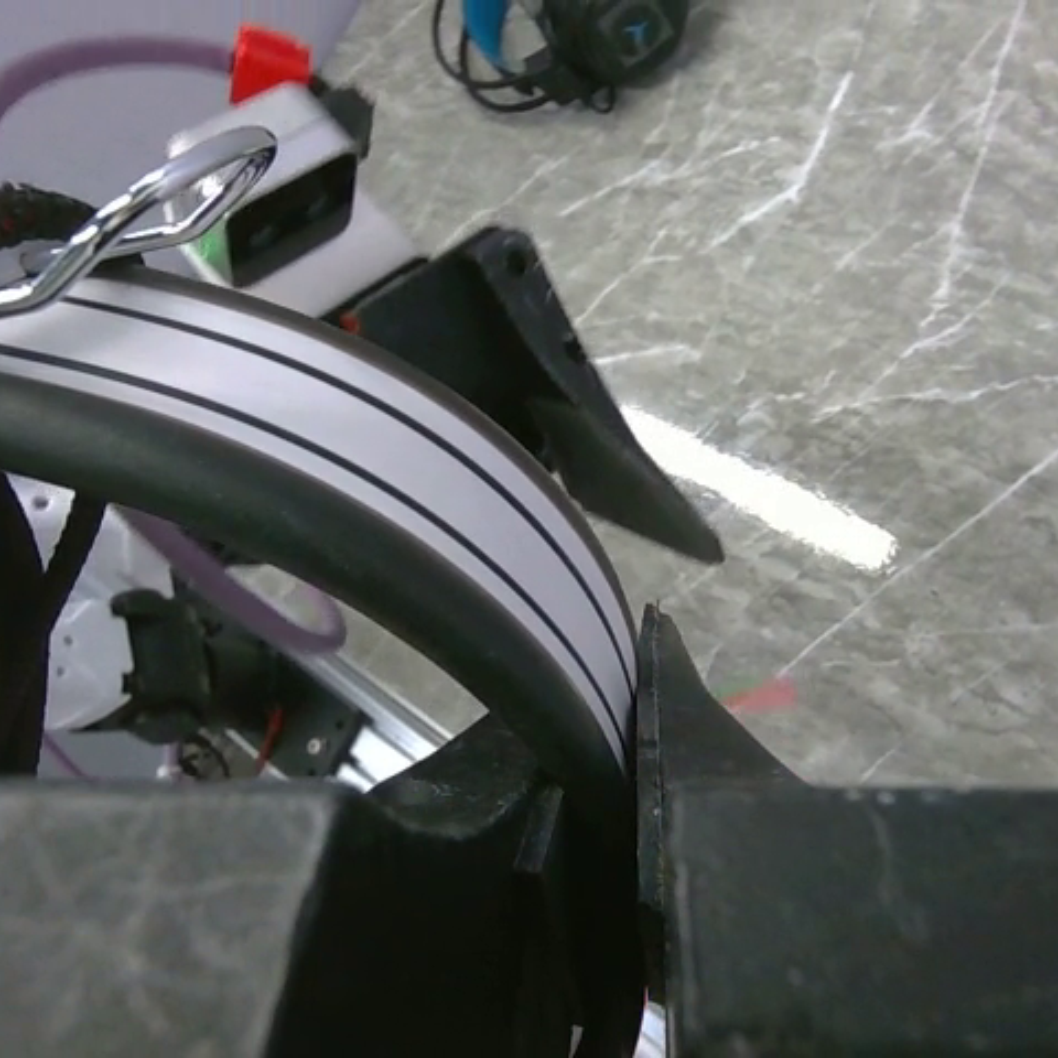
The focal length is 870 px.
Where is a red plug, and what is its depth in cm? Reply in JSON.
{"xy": [270, 56], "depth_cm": 21.9}
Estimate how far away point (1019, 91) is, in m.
0.56
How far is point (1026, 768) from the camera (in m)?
0.48
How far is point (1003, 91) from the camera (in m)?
0.56
